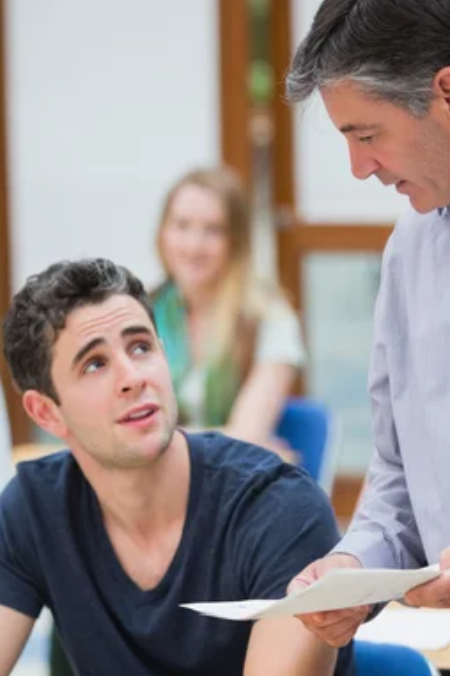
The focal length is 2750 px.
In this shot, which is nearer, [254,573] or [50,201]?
[254,573]

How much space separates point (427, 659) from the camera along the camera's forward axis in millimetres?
4153

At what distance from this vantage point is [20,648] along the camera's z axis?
13.4 feet

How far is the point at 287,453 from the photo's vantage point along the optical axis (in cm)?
700

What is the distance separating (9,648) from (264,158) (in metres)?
7.25

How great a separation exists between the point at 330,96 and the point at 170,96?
8093mm

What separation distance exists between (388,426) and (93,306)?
27.8 inches

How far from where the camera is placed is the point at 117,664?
3993 mm

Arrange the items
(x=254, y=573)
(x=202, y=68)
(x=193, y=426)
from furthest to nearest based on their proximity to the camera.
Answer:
(x=202, y=68), (x=193, y=426), (x=254, y=573)

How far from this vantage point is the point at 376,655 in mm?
4053

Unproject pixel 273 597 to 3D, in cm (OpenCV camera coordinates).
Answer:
(7, 36, 381)

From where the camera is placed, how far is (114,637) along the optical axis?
396cm

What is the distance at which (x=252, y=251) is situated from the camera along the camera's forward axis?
812cm

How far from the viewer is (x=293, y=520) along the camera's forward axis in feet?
12.7

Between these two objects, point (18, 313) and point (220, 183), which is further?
point (220, 183)

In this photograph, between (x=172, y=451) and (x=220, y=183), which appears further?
(x=220, y=183)

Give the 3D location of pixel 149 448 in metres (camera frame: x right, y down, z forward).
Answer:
(-0.11, 0.16, 3.99)

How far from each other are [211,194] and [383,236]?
3.01 meters

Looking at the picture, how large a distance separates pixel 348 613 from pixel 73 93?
327 inches

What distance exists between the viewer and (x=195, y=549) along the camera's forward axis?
12.8 ft

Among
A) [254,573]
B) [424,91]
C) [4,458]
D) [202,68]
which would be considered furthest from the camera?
[202,68]

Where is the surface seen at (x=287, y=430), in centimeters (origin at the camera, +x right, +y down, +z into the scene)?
(17, 25, 740)

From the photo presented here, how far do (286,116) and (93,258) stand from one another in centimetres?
680
